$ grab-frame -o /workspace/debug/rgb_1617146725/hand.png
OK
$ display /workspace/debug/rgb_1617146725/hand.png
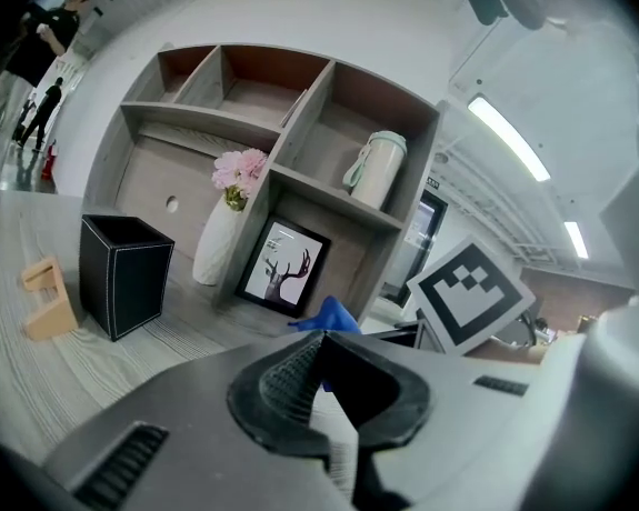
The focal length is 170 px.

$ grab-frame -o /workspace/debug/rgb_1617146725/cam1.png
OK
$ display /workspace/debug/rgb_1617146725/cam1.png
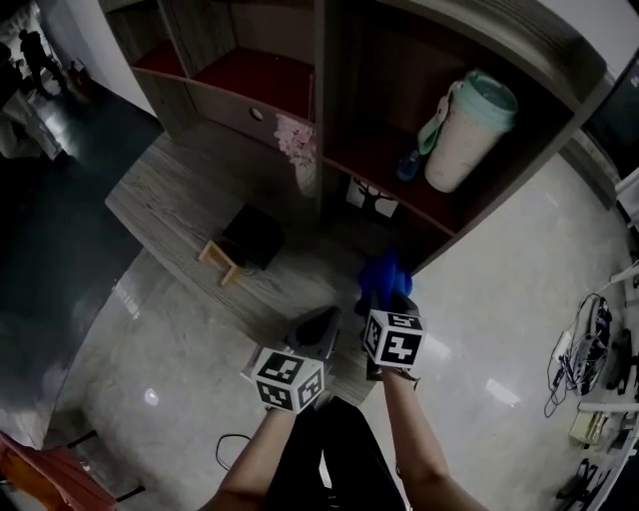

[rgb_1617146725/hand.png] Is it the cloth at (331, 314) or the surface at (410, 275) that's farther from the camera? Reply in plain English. Of the two, the cloth at (331, 314) and the surface at (410, 275), the farther is the surface at (410, 275).
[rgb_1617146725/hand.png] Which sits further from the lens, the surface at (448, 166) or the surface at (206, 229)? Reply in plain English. From the camera's viewpoint, the farther of the surface at (206, 229) and the surface at (448, 166) is the surface at (448, 166).
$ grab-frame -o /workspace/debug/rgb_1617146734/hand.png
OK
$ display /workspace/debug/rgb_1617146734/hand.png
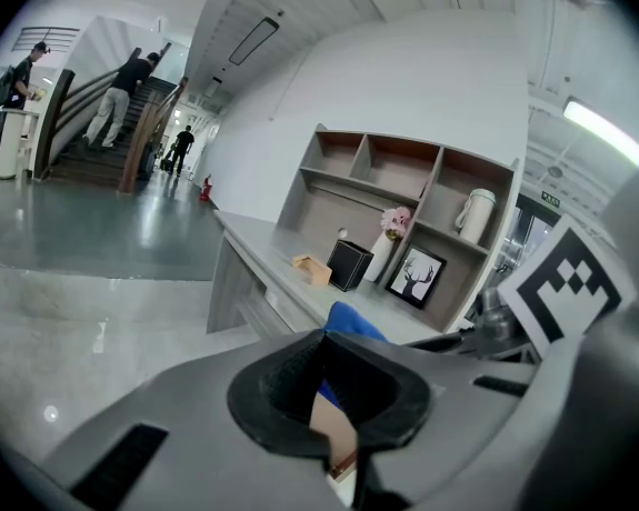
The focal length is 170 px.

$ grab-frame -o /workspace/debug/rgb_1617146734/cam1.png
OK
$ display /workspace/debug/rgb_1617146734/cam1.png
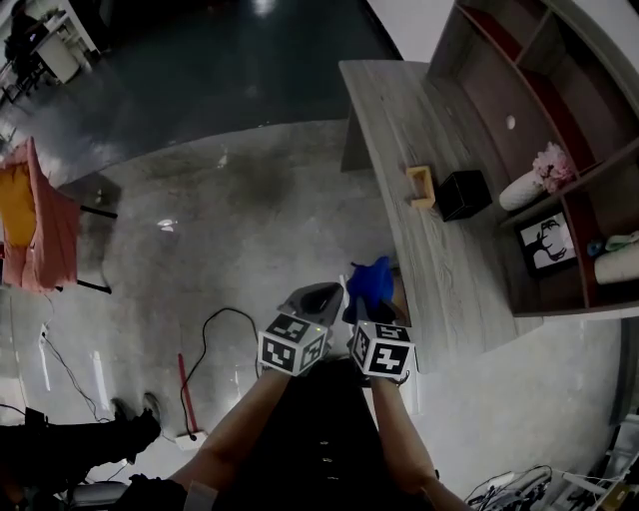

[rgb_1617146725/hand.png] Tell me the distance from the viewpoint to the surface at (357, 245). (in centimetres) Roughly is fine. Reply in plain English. The distance between the camera and the surface at (357, 245) comes out to 40 centimeters.
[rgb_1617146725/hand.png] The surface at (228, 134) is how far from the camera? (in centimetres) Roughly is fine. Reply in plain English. The surface at (228, 134) has a depth from the camera of 31 centimeters.
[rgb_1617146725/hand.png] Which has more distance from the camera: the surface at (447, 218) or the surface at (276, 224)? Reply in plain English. Between the surface at (276, 224) and the surface at (447, 218), the object deeper in the scene is the surface at (447, 218).
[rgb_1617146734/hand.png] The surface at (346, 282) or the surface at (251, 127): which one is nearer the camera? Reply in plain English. Depth-wise, of the surface at (346, 282) and the surface at (251, 127), the nearer is the surface at (346, 282).
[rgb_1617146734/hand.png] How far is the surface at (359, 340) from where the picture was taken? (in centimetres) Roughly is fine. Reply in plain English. The surface at (359, 340) appears at a camera distance of 9 centimeters.
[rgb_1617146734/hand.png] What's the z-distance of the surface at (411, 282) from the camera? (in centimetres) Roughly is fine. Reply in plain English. Seen from the camera, the surface at (411, 282) lies at a depth of 57 centimeters.
